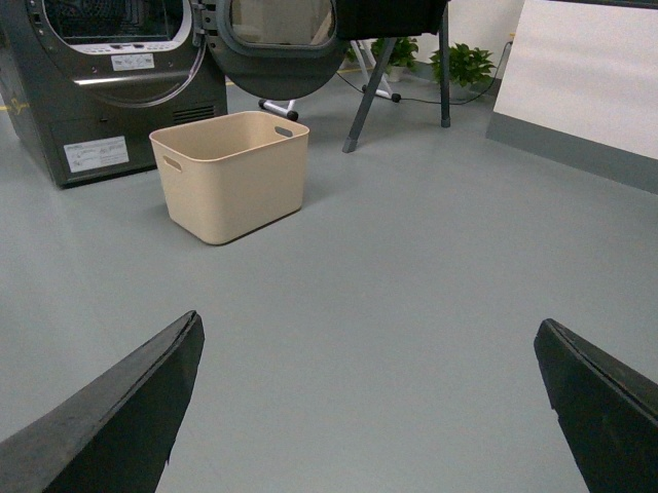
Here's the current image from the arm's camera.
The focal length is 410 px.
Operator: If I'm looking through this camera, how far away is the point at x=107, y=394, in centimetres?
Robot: approximately 6.9 centimetres
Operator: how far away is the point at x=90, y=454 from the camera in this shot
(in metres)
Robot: approximately 0.061 metres
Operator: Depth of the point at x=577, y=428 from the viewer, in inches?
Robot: approximately 3.4 inches
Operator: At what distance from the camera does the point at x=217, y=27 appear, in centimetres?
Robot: approximately 130.8 centimetres
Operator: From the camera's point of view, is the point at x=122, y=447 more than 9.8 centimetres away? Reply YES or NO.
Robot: NO
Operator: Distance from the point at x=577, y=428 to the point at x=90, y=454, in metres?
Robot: approximately 0.091 metres
